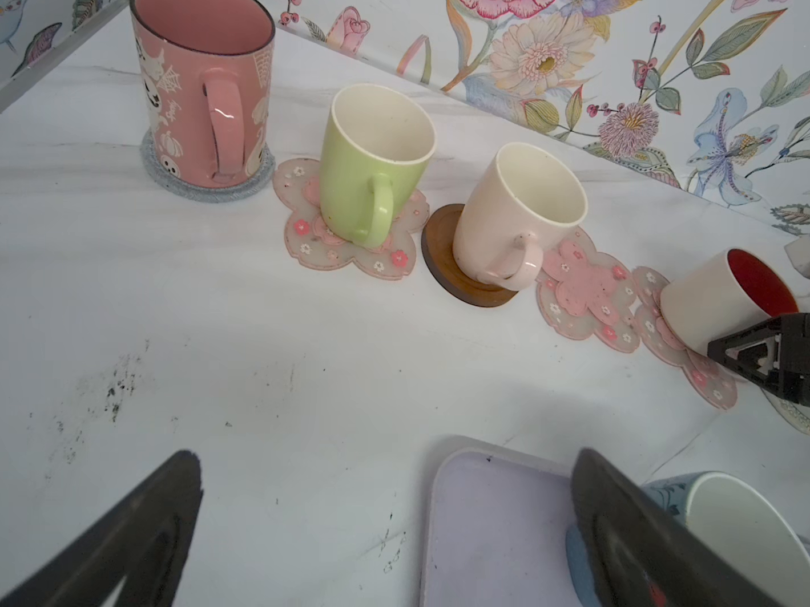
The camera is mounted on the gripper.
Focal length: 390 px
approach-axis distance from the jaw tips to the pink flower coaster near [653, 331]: 27.1 centimetres
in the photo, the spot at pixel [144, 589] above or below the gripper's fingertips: below
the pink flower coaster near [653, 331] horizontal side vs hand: right
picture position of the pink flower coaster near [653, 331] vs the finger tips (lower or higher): higher
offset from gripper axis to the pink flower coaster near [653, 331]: right by 29.2 centimetres; down by 16.6 centimetres
